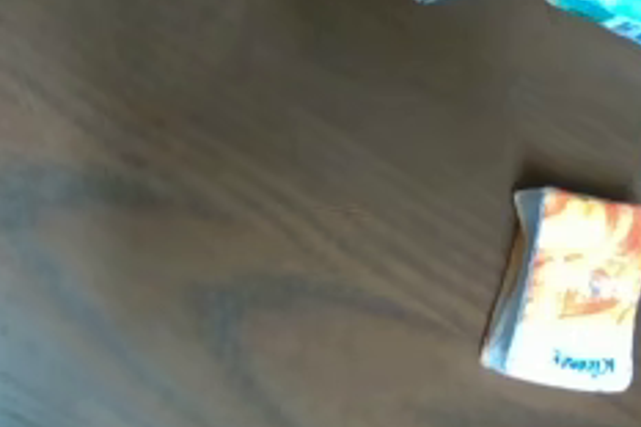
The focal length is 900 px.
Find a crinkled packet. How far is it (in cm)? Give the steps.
Location: (587, 241)
Edge pixels: (553, 384), (589, 200)
Span in the image = √((589 − 553)² + (384 − 200)²) = 187 px
Actual span ≈ 7.1 cm
Depth = focal length × actual span ÷ span in the image = 900 × 7.1 ÷ 187 = 34.2 cm
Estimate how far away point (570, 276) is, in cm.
33.7
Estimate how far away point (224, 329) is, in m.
0.349
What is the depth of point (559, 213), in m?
0.335
